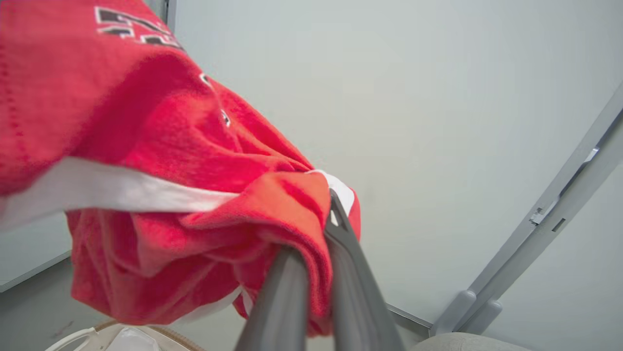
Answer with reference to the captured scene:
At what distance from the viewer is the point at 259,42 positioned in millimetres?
548

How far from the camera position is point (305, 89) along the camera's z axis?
0.555 meters

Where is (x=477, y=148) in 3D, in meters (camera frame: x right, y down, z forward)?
(0.349, -0.054, 0.493)

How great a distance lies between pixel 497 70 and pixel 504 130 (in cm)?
11.8

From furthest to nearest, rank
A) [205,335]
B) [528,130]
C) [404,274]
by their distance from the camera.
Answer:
[404,274] → [205,335] → [528,130]

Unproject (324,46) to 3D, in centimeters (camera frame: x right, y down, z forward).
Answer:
(2.8, -27.7, 51.0)

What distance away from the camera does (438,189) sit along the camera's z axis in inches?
21.30

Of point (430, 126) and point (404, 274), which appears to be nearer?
point (430, 126)

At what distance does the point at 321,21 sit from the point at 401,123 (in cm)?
27.6

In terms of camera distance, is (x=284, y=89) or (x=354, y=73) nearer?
(x=354, y=73)

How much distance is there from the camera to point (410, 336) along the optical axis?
699 mm

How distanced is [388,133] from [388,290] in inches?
17.34

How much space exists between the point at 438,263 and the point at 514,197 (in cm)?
23.2

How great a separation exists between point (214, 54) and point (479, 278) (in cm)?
86.4

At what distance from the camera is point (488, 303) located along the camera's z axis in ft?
1.905

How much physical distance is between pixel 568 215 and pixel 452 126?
312mm

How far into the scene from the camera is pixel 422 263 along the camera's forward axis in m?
0.609

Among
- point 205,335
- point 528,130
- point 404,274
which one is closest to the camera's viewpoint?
point 528,130

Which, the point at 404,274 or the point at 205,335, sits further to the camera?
the point at 404,274

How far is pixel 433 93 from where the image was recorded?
48.3cm

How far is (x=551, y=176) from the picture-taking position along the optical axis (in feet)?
1.535

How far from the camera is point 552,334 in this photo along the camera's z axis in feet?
1.833

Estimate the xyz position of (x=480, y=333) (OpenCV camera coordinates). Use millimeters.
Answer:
(444, 417, 602)
